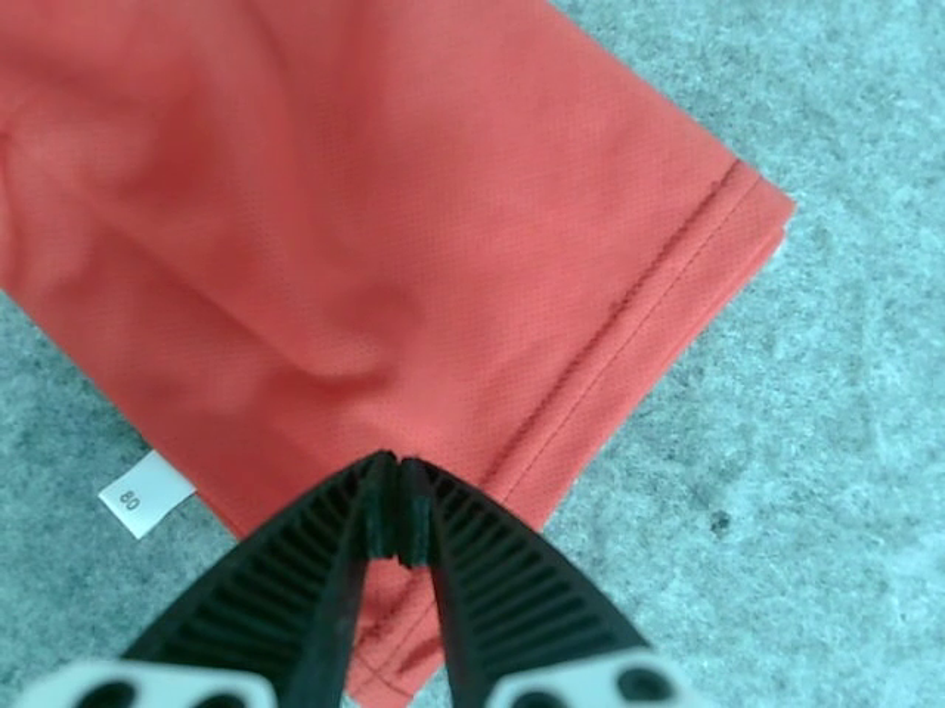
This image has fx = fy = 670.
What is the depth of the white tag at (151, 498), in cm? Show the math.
Physical span ~ 1.5 cm
Edge pixels: (128, 471), (166, 515)
Span in pixels = sqrt((166 - 128)**2 + (515 - 471)**2) = 58 px
Depth = focal length * physical span / span in pixels = 670 * 1.5 / 58 = 17.3 cm
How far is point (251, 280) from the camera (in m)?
0.155
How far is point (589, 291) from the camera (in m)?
0.166
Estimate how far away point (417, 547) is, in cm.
10.9
